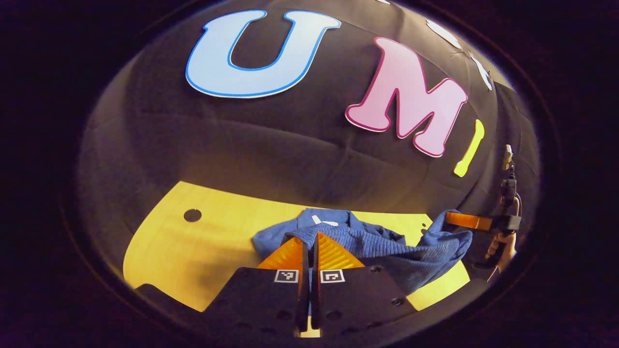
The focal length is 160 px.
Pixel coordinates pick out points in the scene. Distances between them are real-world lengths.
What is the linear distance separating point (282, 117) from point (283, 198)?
301 millimetres

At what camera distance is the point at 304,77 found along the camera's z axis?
0.23 m

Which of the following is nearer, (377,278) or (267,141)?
(377,278)

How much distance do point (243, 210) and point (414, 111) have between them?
0.56 meters

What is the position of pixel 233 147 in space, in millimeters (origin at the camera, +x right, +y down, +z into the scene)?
(-187, -90, 346)

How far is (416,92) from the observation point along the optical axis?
229mm

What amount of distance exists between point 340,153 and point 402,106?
200mm

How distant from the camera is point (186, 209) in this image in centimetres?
37.1

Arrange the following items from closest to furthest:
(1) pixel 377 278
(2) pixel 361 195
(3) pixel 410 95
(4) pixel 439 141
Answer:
1. (1) pixel 377 278
2. (3) pixel 410 95
3. (4) pixel 439 141
4. (2) pixel 361 195

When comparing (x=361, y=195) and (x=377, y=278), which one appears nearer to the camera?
(x=377, y=278)

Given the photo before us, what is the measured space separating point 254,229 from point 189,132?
350mm

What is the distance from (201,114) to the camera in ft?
0.88

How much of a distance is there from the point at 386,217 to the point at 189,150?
73.9 centimetres

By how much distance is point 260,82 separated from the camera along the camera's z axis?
0.749 ft

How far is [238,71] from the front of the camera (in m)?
0.20

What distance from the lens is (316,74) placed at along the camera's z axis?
0.23m

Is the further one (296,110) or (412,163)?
(412,163)

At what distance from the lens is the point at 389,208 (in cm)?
55.2

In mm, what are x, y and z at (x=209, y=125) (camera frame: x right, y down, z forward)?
(-237, -144, 293)

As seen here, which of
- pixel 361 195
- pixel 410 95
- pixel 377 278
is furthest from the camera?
pixel 361 195

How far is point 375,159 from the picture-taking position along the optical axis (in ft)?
1.23

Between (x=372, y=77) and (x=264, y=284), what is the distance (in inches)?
14.28

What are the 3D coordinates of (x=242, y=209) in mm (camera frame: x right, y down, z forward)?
(-207, 109, 444)
